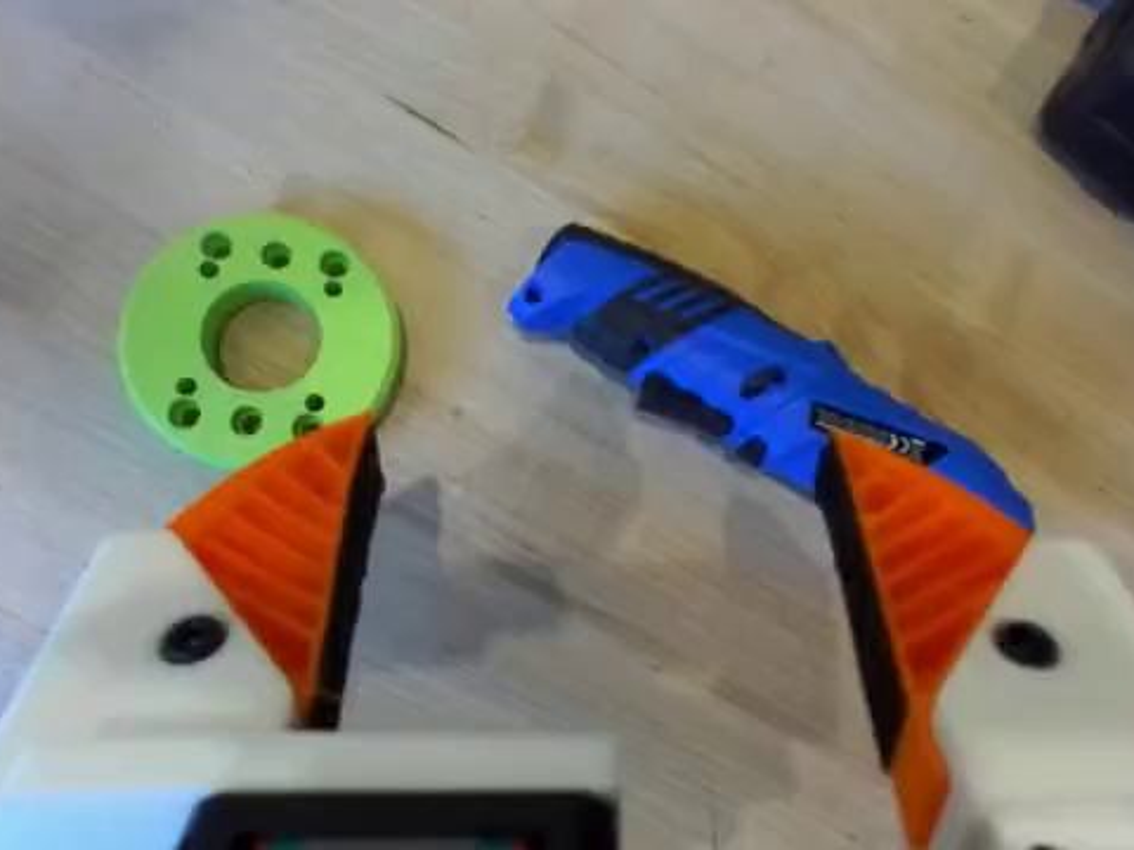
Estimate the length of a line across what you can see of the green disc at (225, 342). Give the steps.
Actual size ≈ 8.7 cm
Opposite edges: (123, 379), (382, 287)
Size in pixels = √((382 - 123)² + (379 - 287)²) = 275 px
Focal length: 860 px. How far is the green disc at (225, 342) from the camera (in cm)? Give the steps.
Depth = focal length × actual size / size in pixels = 860 × 8.7 / 275 = 27.2 cm
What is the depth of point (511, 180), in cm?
33.6
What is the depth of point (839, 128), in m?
0.370
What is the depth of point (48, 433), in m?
0.287
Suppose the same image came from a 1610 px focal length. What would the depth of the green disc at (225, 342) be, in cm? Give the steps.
Depth = focal length × actual size / size in pixels = 1610 × 8.7 / 275 = 50.9 cm
